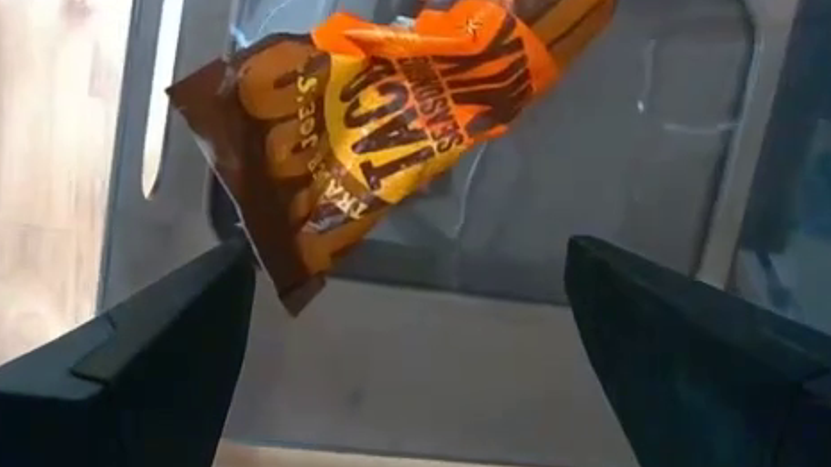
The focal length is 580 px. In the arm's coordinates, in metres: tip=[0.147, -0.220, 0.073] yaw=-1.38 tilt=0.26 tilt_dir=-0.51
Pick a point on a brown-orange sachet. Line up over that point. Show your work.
Brown-orange sachet: at (397, 122)
Spot straight below the gripper: (362, 215)
Offset right in the image ~ 0.009 m
Offset up in the image ~ 0.024 m
Image right, in the arm's axes = (cos(yaw), sin(yaw)) = (cos(-1.38), sin(-1.38)) = (0.190, -0.982)
Image up, in the arm's axes = (-sin(yaw), cos(yaw)) = (0.982, 0.190)
Move = offset right * image right + offset up * image up = 0.009 * (0.190, -0.982) + 0.024 * (0.982, 0.190) = (0.025, -0.004) m
Goal = tip + move = (0.147, -0.220) + (0.025, -0.004) = (0.172, -0.224) m
Distance to move = sqrt(0.025**2 + (-0.004)**2) = 0.025 m
Lined up before the move (within 0.02 m)? 0.025 >= 0.02, so no
